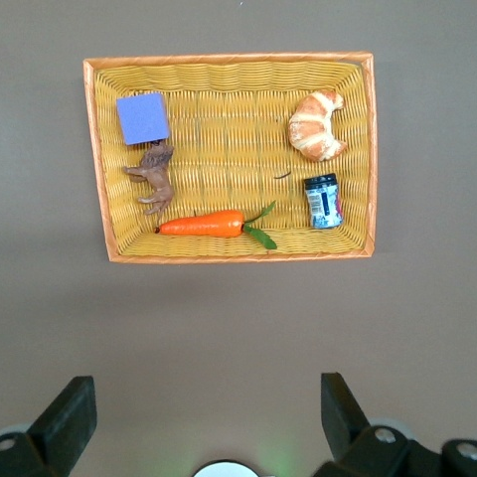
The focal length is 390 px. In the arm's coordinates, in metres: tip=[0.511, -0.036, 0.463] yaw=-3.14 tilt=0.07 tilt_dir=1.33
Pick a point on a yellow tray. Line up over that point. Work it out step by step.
Yellow tray: pixel (100, 150)
Where the gripper would land: (229, 227)
Error right in the image ≈ -0.176 m
Error up in the image ≈ 0.114 m
Image right, in the arm's axes = (cos(yaw), sin(yaw)) = (cos(-3.14), sin(-3.14)) = (-1.000, -0.002)
Image up, in the arm's axes = (-sin(yaw), cos(yaw)) = (0.002, -1.000)
Move = error right × image right + error up × image up = -0.176 × (-1.000, -0.002) + 0.114 × (0.002, -1.000) = (0.176, -0.114) m
Target = tip + move = (0.511, -0.036) + (0.176, -0.114) = (0.687, -0.150) m
Distance to move = √(0.176² + (-0.114)²) = 0.210 m
Already lined up (within 0.02 m)? 0.210 ≥ 0.02, so no
